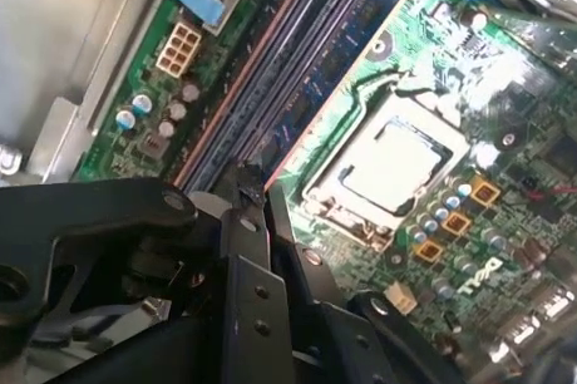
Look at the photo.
The square silver processor located at (400, 152) is roughly 65mm across.
The range from the camera to the square silver processor located at (400, 152) is 215mm.
